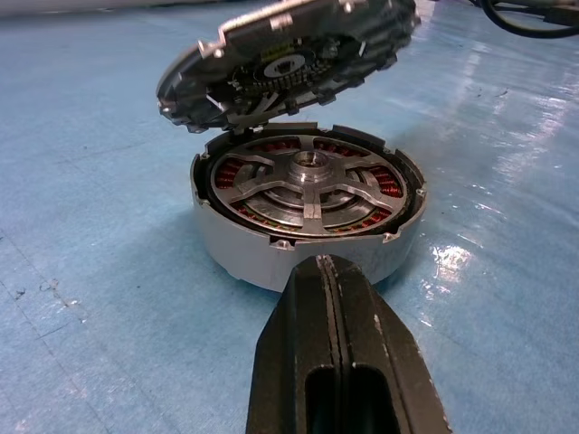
lens-to-lid at (288, 56) distance	5 inches
lens-to-motor housing at (307, 236) distance	5 inches
lens-to-spoked rotor at (307, 186) distance	6 inches
